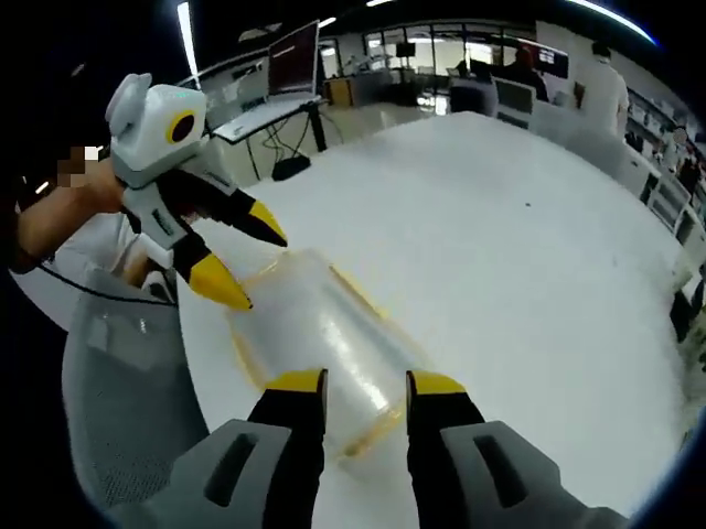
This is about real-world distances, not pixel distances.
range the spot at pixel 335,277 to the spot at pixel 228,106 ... 607.0 cm
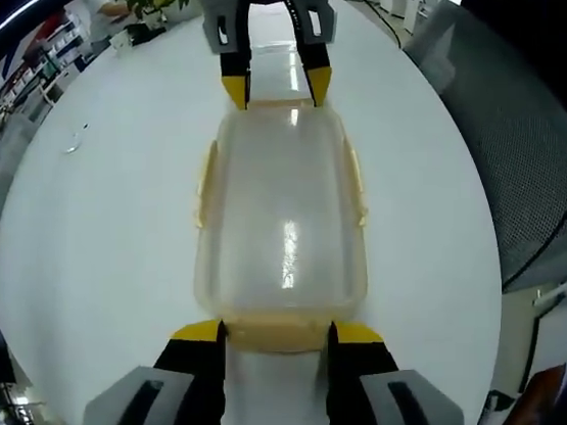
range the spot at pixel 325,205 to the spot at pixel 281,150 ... 5.7 cm
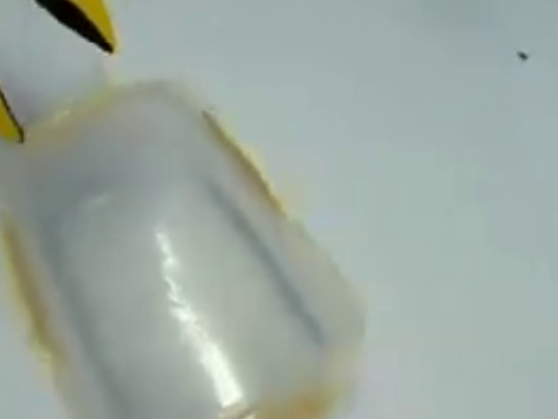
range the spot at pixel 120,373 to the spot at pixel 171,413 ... 3.4 cm
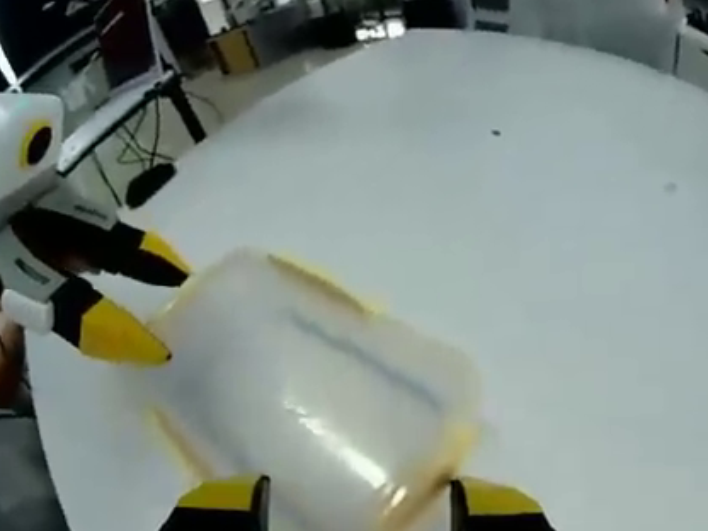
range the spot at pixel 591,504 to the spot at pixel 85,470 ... 37.5 cm
